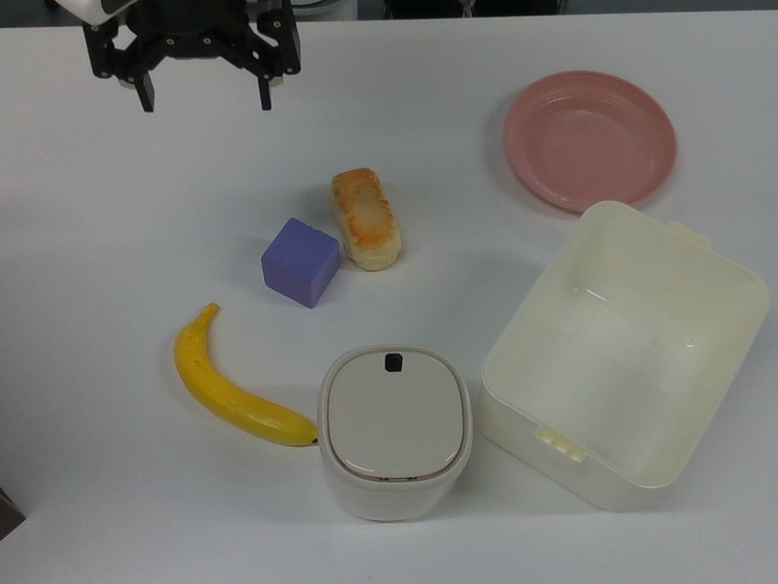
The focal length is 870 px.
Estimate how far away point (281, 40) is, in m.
0.612
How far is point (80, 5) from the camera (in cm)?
48.4
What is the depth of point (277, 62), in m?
0.643
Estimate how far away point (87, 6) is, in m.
0.486
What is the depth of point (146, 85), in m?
0.667
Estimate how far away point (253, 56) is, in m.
0.632
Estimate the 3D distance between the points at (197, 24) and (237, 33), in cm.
4.8
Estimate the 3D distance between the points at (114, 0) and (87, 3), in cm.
1.8
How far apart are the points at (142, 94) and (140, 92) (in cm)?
0.3
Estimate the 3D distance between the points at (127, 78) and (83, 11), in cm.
16.0
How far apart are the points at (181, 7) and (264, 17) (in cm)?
7.3
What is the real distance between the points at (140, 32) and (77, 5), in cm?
12.1
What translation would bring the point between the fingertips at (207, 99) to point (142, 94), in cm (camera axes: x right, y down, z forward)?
-4.5, 0.3, -2.5
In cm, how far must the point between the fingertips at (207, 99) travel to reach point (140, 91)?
5.4
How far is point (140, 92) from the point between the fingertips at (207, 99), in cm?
5.4
